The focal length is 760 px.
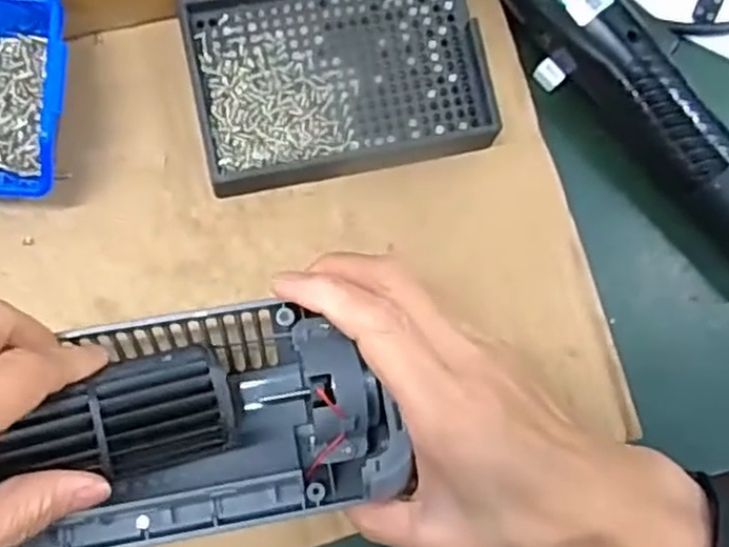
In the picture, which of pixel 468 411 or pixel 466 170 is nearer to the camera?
pixel 468 411

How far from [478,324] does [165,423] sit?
0.533ft

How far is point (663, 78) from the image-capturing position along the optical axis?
0.360 meters

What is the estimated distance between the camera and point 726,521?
276 millimetres

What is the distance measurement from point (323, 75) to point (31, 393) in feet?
0.646

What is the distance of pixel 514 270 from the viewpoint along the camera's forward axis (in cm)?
36.8

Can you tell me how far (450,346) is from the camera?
10.71 inches

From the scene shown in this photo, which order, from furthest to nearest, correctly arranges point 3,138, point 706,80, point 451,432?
point 706,80
point 3,138
point 451,432

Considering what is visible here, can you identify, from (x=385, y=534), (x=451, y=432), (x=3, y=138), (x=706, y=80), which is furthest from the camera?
(x=706, y=80)

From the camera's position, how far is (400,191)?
14.42 inches

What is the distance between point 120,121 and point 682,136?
0.263 meters

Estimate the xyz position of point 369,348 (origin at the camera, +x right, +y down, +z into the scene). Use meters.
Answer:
(0.002, 0.026, 0.261)

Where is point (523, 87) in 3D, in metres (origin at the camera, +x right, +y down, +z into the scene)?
(0.078, -0.091, 0.382)

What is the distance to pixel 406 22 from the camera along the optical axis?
36.6 cm

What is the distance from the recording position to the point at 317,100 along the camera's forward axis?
0.355m

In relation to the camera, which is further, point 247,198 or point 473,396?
point 247,198

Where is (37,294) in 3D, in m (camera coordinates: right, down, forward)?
(-0.148, 0.010, 0.339)

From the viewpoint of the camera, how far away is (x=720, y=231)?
366mm

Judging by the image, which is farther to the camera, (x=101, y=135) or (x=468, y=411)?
(x=101, y=135)

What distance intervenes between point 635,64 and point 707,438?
18.4 centimetres

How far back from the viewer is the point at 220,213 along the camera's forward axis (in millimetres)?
357

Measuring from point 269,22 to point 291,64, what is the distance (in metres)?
0.023

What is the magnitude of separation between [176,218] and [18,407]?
0.138m
